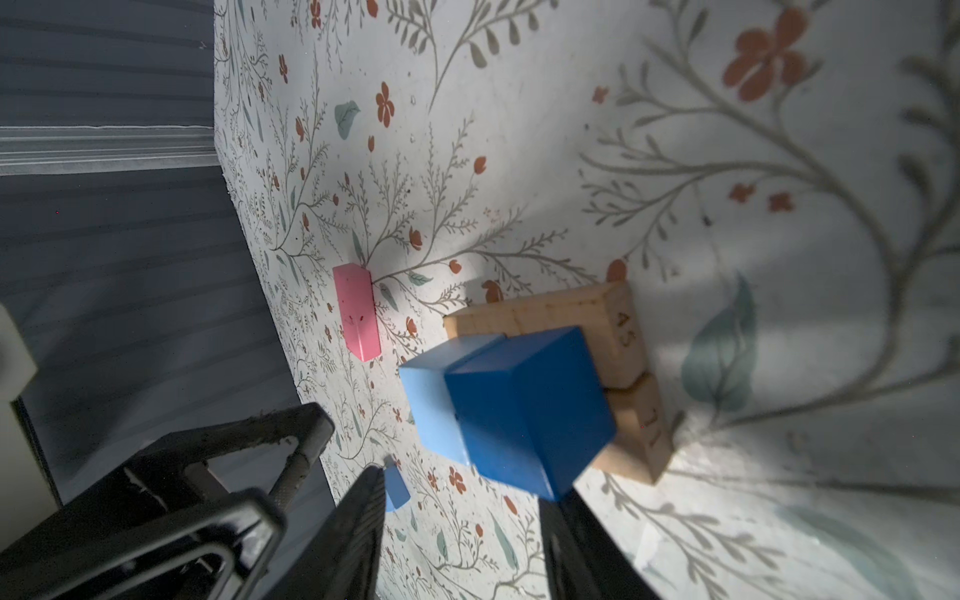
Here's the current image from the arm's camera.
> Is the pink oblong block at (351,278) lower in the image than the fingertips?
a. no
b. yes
a
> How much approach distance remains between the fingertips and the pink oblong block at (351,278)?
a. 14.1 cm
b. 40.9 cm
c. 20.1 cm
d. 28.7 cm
a
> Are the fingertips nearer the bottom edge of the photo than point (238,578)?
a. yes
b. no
b
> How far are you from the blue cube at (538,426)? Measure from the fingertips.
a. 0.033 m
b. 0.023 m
a
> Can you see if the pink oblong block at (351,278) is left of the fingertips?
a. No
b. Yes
b
